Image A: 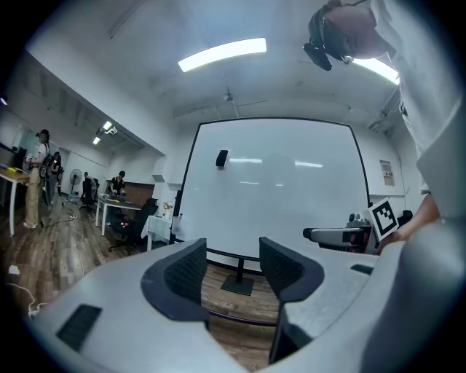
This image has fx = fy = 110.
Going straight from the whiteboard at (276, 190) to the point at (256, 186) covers 11.0 cm.
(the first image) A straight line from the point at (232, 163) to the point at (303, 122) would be 60.5 cm long.
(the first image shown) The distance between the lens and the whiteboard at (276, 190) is 57.8 cm.
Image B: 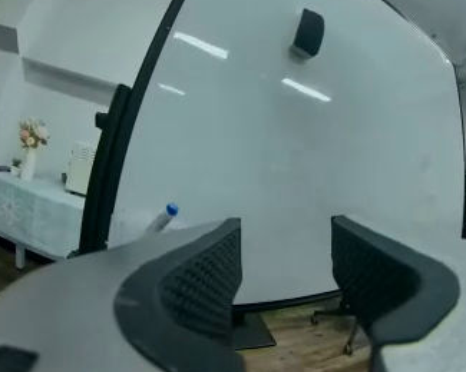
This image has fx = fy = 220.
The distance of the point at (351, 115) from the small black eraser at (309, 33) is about 21.4 cm.
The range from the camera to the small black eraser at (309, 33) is 33.3 cm.
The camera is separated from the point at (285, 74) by 37.1 cm.
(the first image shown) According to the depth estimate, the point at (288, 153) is 61.8 cm from the camera.
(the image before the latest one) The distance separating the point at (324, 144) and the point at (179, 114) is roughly 314.3 cm.
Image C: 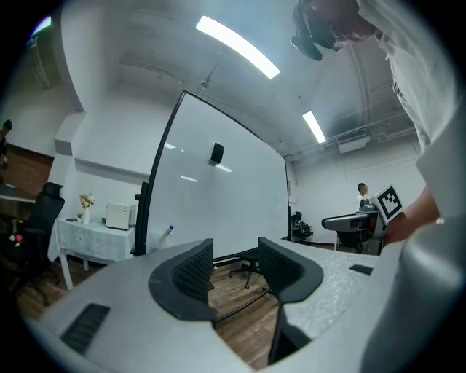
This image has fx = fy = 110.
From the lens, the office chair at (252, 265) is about 154.9 cm away.
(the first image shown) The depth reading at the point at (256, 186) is 60.5 cm.
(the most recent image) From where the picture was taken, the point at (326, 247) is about 258.4 cm away.
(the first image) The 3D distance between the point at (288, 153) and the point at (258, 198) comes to 33.7 cm.
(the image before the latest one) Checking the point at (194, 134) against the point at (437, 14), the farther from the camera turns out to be the point at (437, 14).
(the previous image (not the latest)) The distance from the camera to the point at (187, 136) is 34.0 cm.
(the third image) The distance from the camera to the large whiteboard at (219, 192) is 57.9 cm.
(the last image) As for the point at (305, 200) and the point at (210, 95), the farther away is the point at (305, 200).
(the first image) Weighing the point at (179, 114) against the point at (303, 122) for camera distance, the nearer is the point at (303, 122).
